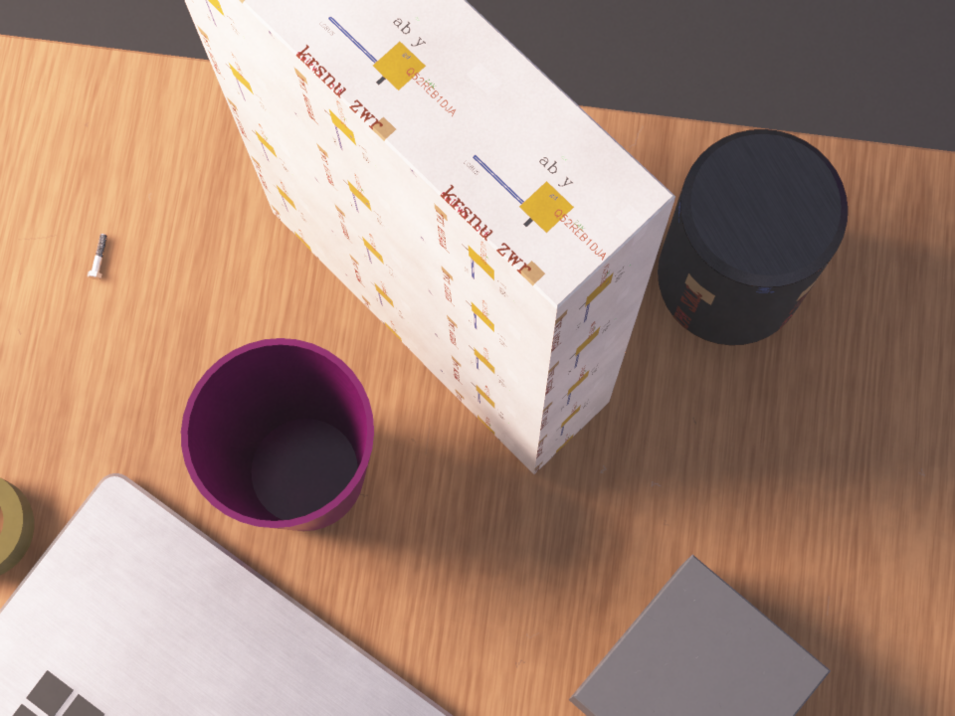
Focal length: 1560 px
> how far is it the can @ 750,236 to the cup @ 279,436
Roughly 253 millimetres in a straight line.
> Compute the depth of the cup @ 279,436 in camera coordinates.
773 millimetres from the camera.
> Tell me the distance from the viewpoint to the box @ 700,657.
I'd estimate 696 millimetres.
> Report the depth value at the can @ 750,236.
It's 684 millimetres away.
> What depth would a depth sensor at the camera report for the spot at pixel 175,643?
The depth is 741 millimetres.
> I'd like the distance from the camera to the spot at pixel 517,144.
Depth: 493 millimetres.
